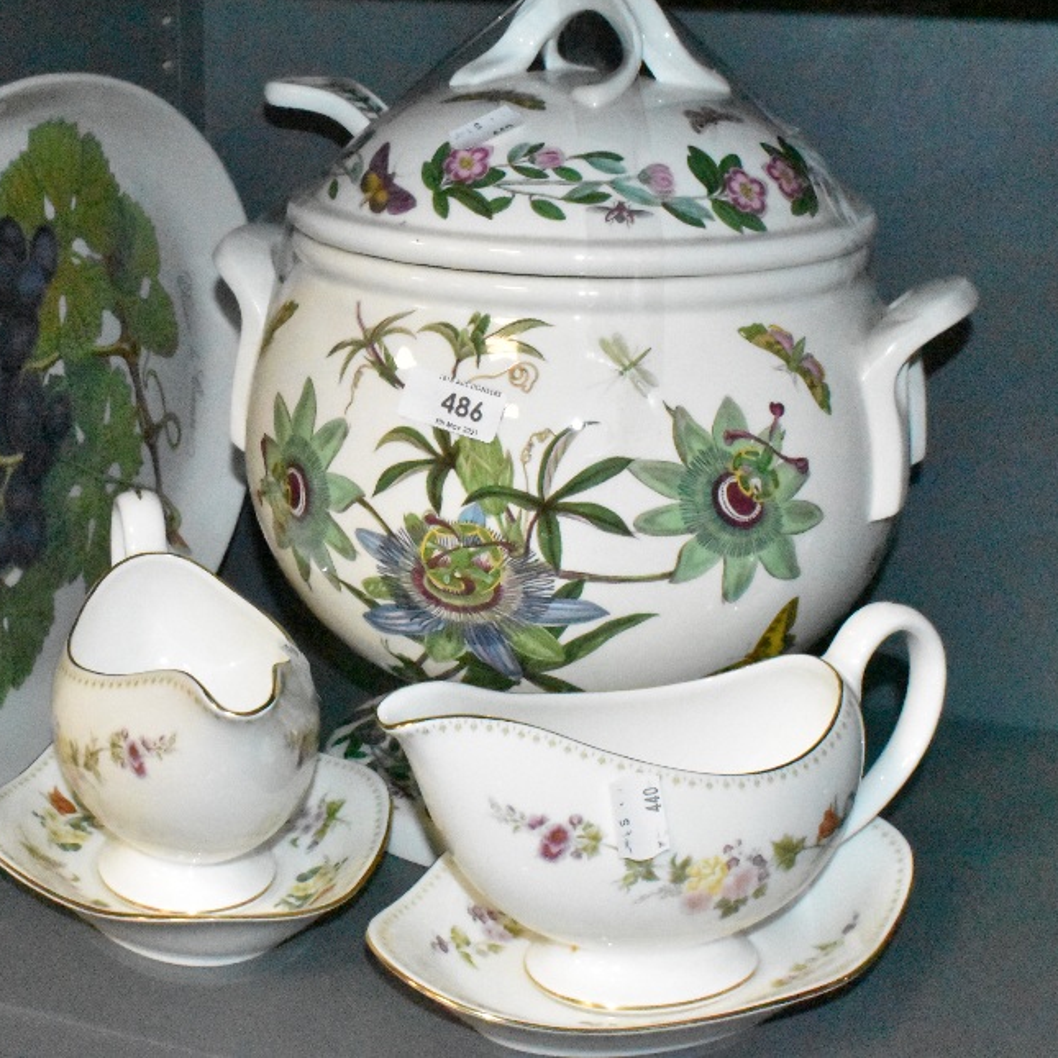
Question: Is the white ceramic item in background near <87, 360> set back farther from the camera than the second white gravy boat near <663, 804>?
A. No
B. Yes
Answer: B

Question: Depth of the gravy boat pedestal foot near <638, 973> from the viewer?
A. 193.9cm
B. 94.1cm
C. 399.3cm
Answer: B

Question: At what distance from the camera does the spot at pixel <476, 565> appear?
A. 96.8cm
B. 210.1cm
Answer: A

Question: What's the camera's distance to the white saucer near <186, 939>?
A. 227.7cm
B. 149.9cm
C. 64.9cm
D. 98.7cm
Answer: D

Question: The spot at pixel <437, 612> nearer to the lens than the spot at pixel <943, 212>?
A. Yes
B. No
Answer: A

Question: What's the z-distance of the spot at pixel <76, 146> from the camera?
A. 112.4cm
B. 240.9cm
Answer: A

